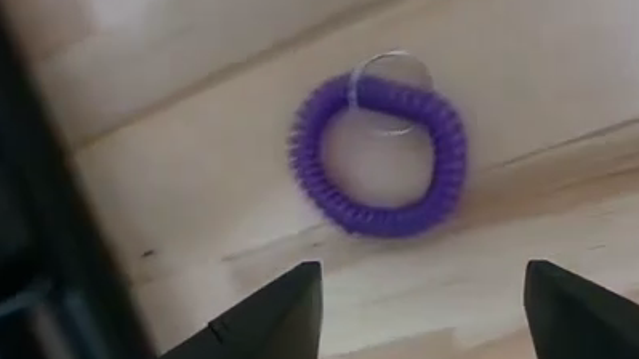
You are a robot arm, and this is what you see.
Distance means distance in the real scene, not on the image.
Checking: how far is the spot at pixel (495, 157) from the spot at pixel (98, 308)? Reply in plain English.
Measured in 3D, the distance from the spot at pixel (495, 157) to the spot at pixel (98, 308) is 14.8 cm.
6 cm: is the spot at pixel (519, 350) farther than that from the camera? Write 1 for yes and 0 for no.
1
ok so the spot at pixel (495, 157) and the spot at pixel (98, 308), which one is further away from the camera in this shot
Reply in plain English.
From the camera's viewpoint, the farther of the spot at pixel (495, 157) and the spot at pixel (98, 308) is the spot at pixel (98, 308).
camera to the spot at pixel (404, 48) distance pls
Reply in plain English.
The camera sees the spot at pixel (404, 48) at a depth of 14.9 cm.
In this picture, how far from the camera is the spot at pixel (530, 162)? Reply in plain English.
Measured from the camera, the spot at pixel (530, 162) is 14.1 cm away.
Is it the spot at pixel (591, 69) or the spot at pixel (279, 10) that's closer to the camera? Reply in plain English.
Out of the spot at pixel (591, 69) and the spot at pixel (279, 10), closest to the camera is the spot at pixel (591, 69).
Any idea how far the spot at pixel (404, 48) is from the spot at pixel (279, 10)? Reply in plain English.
The segment joining the spot at pixel (404, 48) and the spot at pixel (279, 10) has a length of 4.1 cm.
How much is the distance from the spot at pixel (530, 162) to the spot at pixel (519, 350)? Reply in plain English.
Measured in 3D, the distance from the spot at pixel (530, 162) to the spot at pixel (519, 350) is 5.9 cm.
